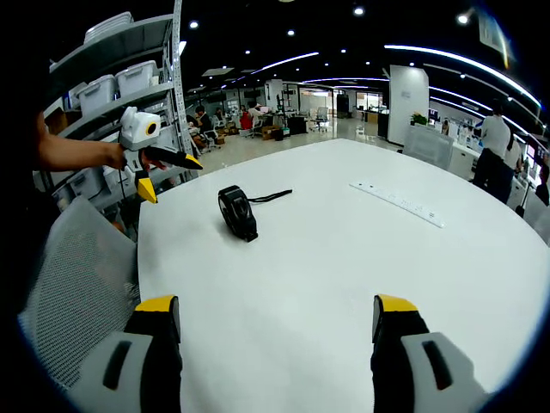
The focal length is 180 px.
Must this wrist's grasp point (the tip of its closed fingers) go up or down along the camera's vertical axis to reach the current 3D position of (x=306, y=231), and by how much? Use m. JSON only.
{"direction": "up", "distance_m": 0.028}

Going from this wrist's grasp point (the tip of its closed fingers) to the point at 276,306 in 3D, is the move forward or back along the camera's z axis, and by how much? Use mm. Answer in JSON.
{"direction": "forward", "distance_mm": 93}

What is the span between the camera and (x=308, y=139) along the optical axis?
4327 mm

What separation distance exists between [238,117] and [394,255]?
6.416 m

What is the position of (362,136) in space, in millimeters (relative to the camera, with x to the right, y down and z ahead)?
(2481, -2301, 4649)

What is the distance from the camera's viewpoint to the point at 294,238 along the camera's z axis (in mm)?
328

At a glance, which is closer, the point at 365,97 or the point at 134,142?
the point at 134,142

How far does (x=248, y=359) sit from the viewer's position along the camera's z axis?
157mm

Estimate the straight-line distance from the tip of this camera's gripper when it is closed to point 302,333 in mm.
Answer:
103

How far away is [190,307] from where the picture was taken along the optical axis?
215mm

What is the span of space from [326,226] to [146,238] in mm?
413

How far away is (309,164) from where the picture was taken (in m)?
0.653

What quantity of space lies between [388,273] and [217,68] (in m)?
6.202

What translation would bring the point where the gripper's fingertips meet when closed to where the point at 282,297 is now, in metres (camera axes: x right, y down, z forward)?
(0.001, 0.051, 0.105)

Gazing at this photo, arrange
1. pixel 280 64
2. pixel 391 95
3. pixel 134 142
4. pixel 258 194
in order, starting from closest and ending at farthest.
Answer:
pixel 134 142, pixel 258 194, pixel 391 95, pixel 280 64

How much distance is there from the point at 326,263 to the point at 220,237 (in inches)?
8.13

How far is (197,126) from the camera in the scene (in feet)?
12.575

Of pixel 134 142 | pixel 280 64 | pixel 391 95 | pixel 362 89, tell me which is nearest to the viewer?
pixel 134 142

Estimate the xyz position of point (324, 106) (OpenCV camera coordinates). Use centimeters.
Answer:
(162.8, -381.9, 551.3)

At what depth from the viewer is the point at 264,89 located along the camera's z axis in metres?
5.571

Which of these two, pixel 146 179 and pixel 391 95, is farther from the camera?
pixel 391 95

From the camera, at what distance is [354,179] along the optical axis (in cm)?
53.0

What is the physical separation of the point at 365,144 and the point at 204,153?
13.614 feet

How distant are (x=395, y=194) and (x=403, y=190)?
0.052m

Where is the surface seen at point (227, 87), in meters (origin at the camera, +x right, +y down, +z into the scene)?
(-1.858, -4.601, 5.274)

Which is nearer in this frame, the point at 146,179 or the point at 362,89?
the point at 146,179

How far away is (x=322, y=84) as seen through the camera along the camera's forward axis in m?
5.323
